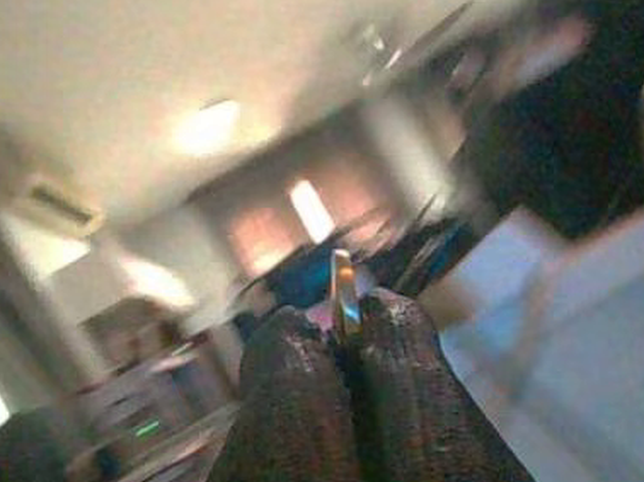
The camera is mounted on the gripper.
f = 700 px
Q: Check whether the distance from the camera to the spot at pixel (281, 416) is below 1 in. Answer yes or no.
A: no
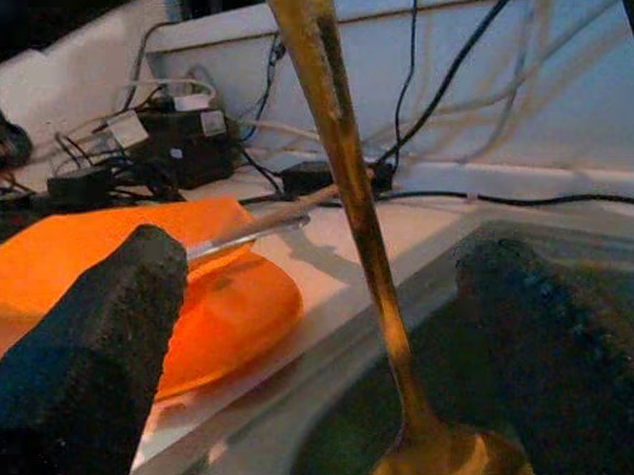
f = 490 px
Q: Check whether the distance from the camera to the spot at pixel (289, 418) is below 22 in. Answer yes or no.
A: yes
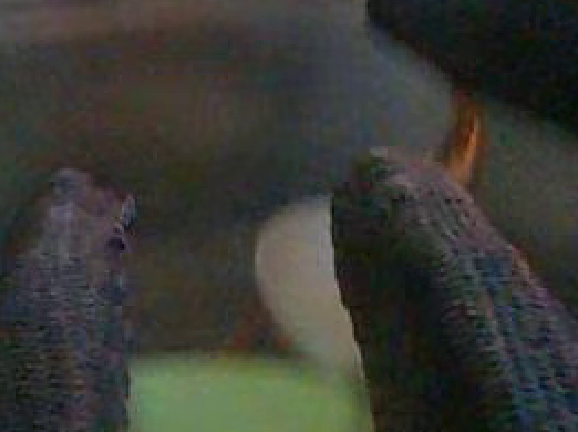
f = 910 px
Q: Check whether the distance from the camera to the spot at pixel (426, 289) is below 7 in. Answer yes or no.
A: yes
